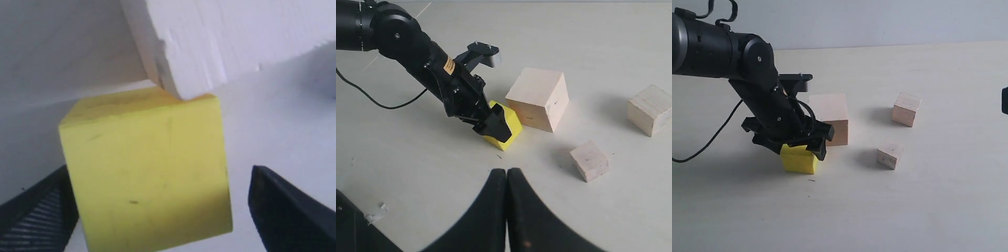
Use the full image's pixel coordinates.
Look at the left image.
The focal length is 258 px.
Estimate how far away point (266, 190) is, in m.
0.10
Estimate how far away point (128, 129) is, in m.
0.09
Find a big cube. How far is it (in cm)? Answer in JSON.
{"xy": [236, 36], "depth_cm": 7.1}
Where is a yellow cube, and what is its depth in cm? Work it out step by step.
Pixel: (149, 168)
Edge pixels: (71, 182), (226, 157)
Size in the image = √((226 - 71)² + (182 - 157)²) = 157 px
Real size ≈ 5.8 cm
Distance = focal length · real size / size in the image = 258 · 5.8 / 157 = 9.5 cm
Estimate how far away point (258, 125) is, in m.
0.17
